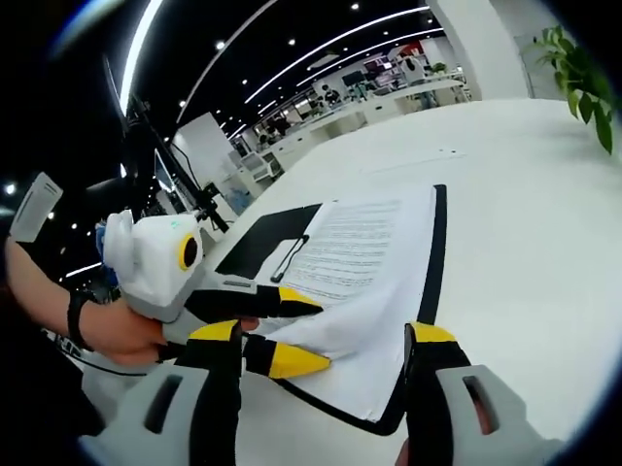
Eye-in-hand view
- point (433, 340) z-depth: 4.3 in
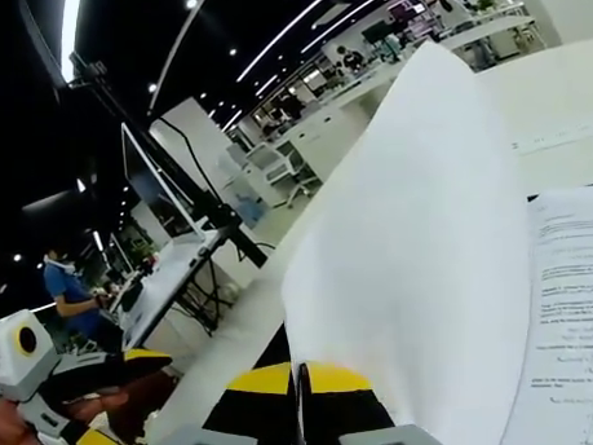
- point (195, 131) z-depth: 171.1 in
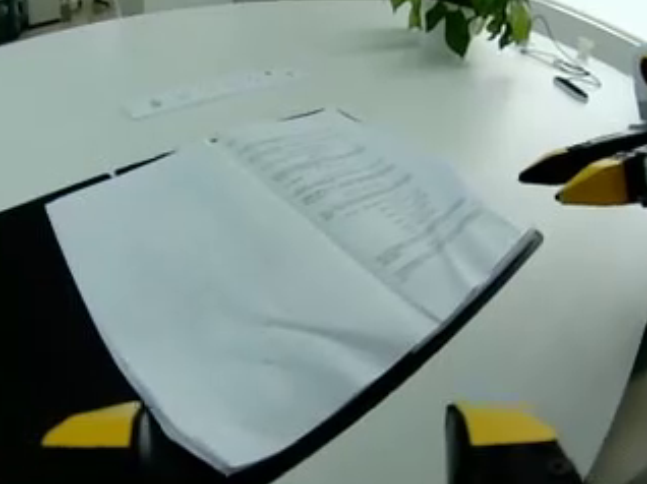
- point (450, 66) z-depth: 33.3 in
